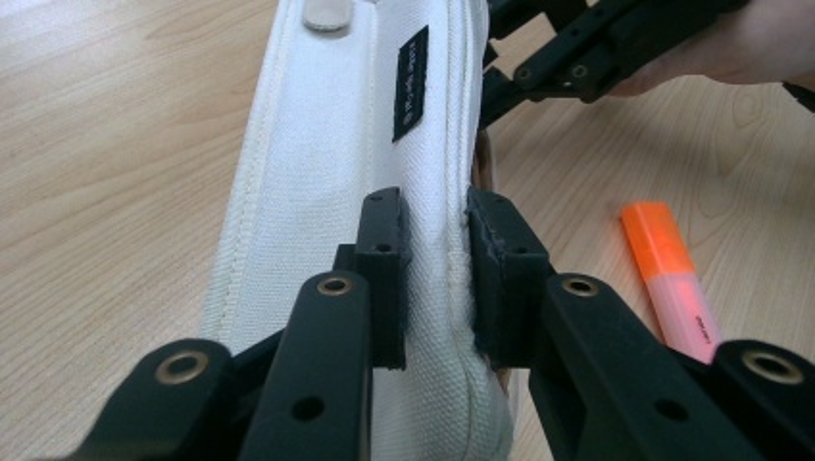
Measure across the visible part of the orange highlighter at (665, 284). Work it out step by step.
Actual size ≈ 2.2 cm
Edge pixels: (649, 291), (694, 273)
Size in the image = √((694 - 649)² + (291 - 273)²) = 48 px
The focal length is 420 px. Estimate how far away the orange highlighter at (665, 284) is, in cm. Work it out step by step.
Depth = focal length × actual size / size in the image = 420 × 2.2 / 48 = 19.3 cm
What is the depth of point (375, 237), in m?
0.09
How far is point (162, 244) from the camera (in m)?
0.17
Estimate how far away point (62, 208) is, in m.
0.17
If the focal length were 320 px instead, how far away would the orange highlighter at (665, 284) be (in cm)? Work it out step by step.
Depth = focal length × actual size / size in the image = 320 × 2.2 / 48 = 14.7 cm
